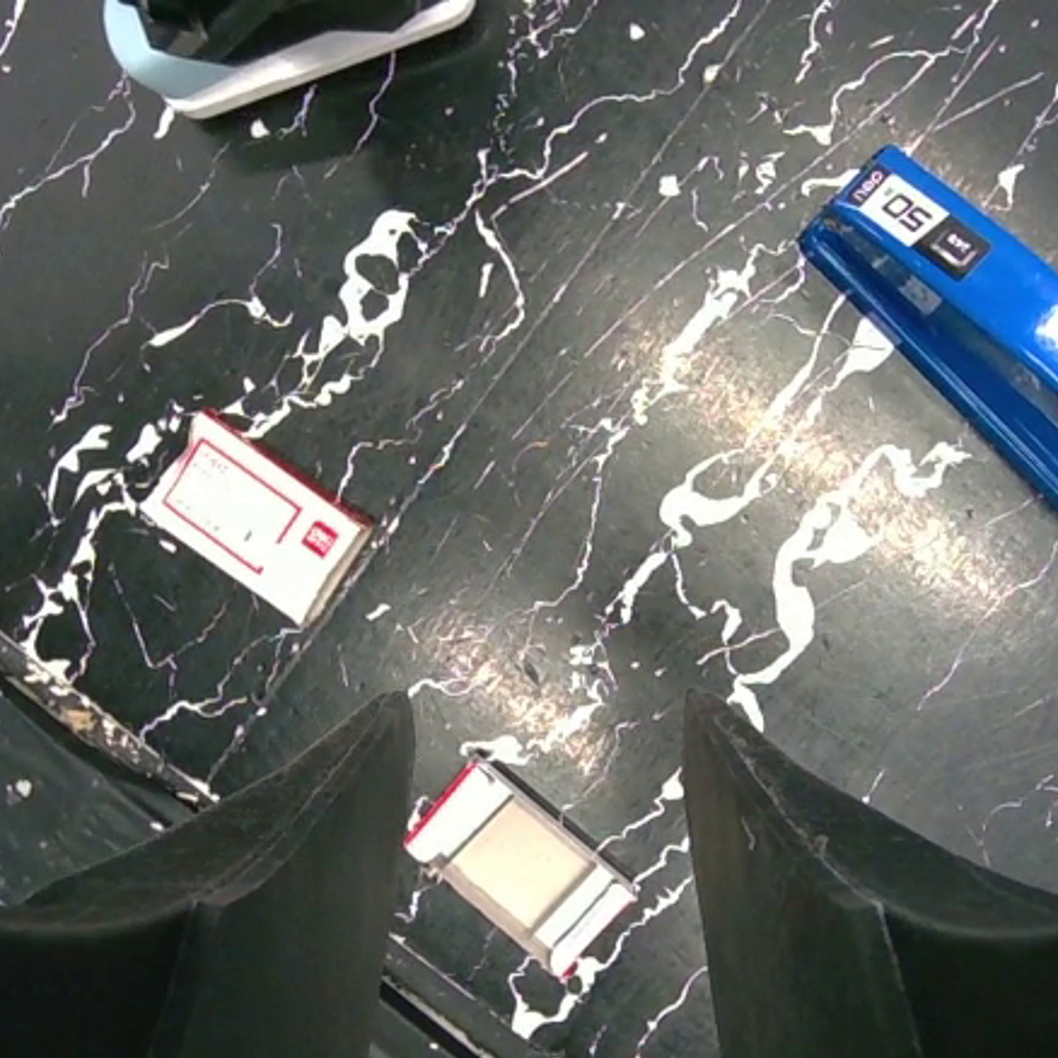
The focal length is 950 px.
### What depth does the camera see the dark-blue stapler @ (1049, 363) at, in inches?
9.6 inches

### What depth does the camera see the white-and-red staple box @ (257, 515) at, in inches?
12.2 inches

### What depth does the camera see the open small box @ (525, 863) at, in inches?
12.5 inches

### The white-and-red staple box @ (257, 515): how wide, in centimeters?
4.0 centimeters

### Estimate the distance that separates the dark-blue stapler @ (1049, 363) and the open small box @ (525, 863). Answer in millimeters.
216 millimeters

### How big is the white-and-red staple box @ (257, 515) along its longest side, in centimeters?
6.8 centimeters

